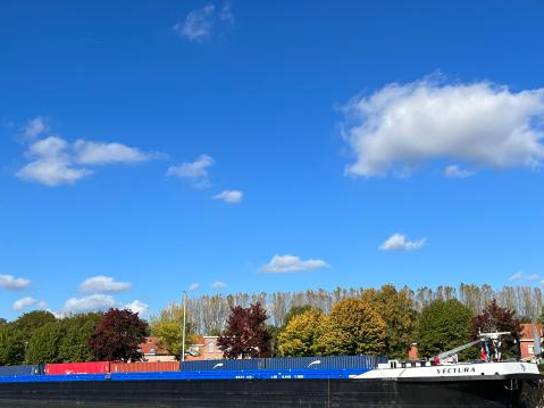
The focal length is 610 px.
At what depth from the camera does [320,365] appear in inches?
1940

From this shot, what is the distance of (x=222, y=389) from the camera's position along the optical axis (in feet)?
171

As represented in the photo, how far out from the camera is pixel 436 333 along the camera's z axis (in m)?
74.7

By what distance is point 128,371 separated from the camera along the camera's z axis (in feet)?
208

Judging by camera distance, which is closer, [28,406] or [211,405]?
[211,405]

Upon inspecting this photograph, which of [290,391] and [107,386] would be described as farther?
[107,386]

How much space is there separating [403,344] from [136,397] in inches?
1431

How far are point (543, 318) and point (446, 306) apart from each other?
1133 centimetres

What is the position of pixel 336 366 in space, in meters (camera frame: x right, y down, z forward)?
(5.14, 13.03, 48.61)

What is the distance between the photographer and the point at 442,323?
75050 mm

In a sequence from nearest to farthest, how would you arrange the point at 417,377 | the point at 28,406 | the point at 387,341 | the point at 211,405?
1. the point at 417,377
2. the point at 211,405
3. the point at 28,406
4. the point at 387,341

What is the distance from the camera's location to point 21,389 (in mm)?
67001

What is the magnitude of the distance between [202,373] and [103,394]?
13.0 meters

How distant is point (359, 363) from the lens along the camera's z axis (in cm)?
4715

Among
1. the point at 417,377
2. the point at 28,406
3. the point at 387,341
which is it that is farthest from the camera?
the point at 387,341

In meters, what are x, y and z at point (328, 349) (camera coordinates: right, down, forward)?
(6.81, 17.61, 73.38)

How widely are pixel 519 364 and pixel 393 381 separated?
8292 millimetres

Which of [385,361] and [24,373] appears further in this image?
[24,373]

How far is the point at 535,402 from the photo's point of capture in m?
42.0

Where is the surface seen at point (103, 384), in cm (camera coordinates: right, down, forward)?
(-1702, 1833, 6061)

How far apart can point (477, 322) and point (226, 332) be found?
30.5m

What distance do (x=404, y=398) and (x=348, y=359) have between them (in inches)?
277

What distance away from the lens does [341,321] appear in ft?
243
